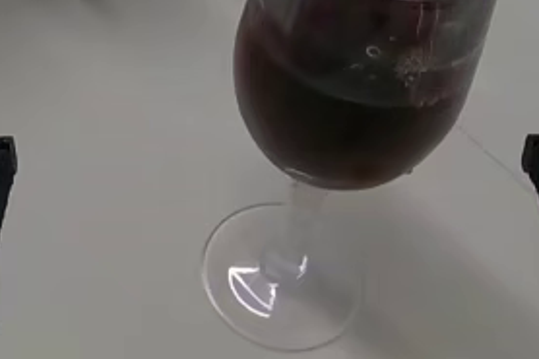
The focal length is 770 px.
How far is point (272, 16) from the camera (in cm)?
19.8
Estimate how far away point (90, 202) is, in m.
0.336
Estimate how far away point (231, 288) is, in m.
0.314
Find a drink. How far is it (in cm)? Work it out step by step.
Pixel: (344, 117)
Endpoints: (236, 84), (456, 115)
Size in the image = √((456 - 236)² + (115 - 84)²) = 222 px
Actual size ≈ 6.1 cm
Depth = focal length × actual size / size in the image = 770 × 6.1 / 222 = 21.2 cm
